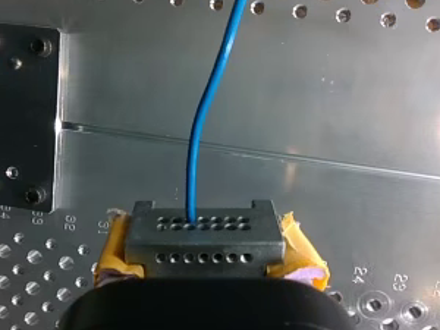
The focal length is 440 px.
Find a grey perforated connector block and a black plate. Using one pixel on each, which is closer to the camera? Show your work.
Grey perforated connector block: pixel (205, 235), depth ~ 11.6 cm
Black plate: pixel (16, 116), depth ~ 24.2 cm
Depths: 11.6 < 24.2
Answer: grey perforated connector block
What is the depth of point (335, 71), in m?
0.212
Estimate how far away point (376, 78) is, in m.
0.210
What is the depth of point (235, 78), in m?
0.221
